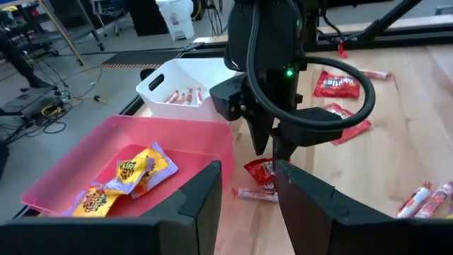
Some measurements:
Prompt: How far must the jaws travel forward to reach the level of the pink basket located at 195,142 in millimetres?
Response: 256 millimetres

Prompt: How far must the jaws travel forward to reach the level of the red packet located at 335,86 in millimetres?
Response: 354 millimetres

Prompt: Could you work out how far sideways the hand needs to shift to line up with the pink basket located at 195,142 in millimetres?
Response: left: 66 millimetres

